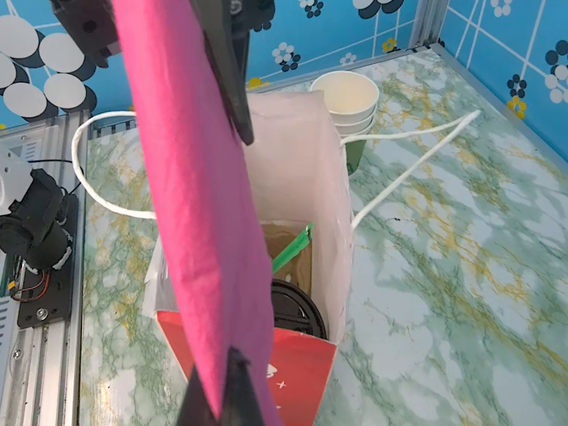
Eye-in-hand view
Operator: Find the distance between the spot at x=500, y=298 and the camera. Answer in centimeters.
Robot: 54.4 centimeters
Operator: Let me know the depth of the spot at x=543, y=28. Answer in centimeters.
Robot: 64.4 centimeters
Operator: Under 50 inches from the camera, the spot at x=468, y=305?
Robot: yes
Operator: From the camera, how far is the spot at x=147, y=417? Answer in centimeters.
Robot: 46.2 centimeters
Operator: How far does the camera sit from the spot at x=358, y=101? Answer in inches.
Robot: 21.5 inches
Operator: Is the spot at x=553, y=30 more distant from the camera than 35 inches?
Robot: no
